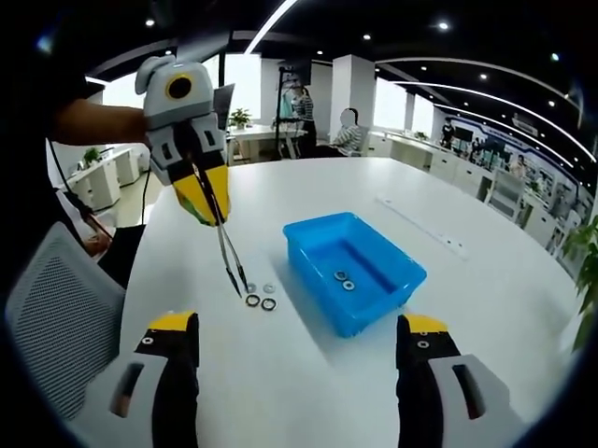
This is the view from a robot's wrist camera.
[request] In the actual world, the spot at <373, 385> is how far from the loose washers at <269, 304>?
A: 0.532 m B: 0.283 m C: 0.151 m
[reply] C
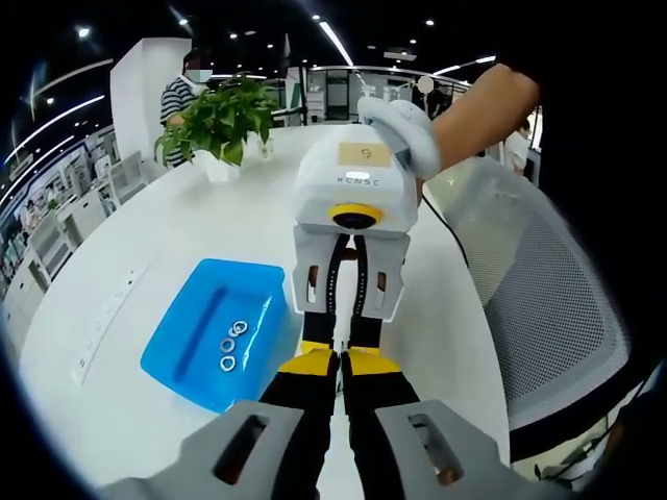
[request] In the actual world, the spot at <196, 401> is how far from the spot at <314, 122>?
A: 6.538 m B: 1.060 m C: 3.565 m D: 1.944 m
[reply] A
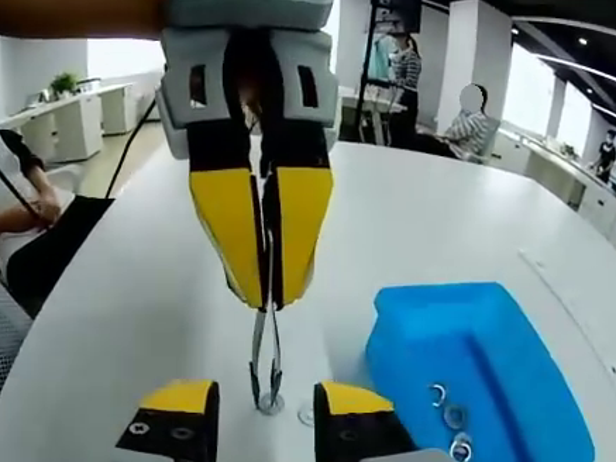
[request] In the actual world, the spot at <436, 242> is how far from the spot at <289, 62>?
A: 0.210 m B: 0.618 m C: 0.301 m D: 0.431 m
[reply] C
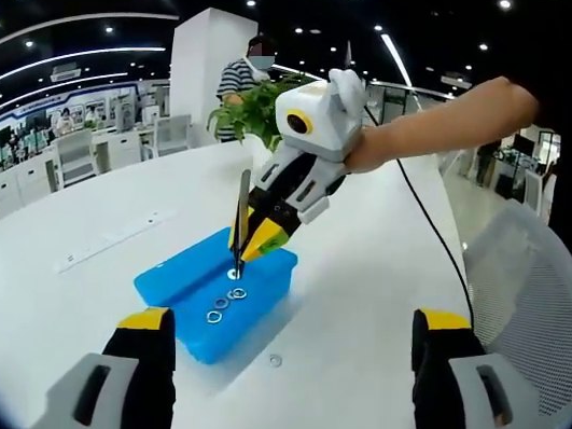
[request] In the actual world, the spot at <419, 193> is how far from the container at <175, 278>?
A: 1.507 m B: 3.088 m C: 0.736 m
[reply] C
